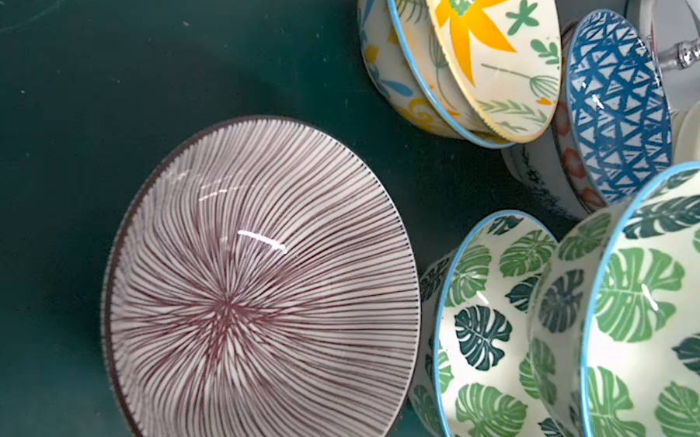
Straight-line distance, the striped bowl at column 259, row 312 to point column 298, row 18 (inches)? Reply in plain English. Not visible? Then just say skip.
About 5.2in apart.

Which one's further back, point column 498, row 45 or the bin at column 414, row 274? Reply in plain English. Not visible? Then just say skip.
skip

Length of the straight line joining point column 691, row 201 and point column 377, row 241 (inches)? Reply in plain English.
Around 4.8in, point to point.

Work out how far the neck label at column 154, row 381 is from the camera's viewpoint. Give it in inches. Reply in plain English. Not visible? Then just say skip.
skip

